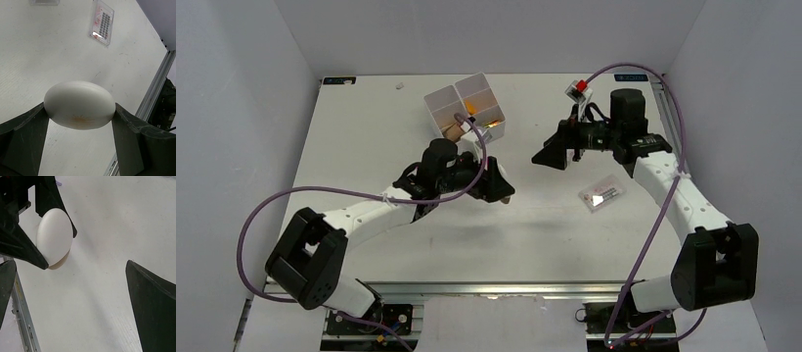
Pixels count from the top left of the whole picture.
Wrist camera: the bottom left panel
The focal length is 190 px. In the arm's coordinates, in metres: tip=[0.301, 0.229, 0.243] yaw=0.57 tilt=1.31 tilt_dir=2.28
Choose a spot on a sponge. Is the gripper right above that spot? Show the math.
Sponge: at (53, 237)
Spot straight below the gripper: (133, 297)
Gap right in the picture ≈ -0.053 m
Gap up in the picture ≈ 0.054 m
Picture right, in the arm's axes = (cos(yaw), sin(yaw)) = (cos(0.57), sin(0.57)) = (0.842, 0.540)
Picture up, in the arm's axes = (-sin(yaw), cos(yaw)) = (-0.540, 0.842)
Move = gap right · picture right + gap up · picture up = -0.053 · (0.842, 0.540) + 0.054 · (-0.540, 0.842) = (-0.074, 0.017) m
Target = tip + move = (0.301, 0.229) + (-0.074, 0.017) = (0.227, 0.246) m
Length of the move = √((-0.074)² + 0.017²) = 0.076 m
Lined up (within 0.02 m)? 0.076 ≥ 0.02, so no
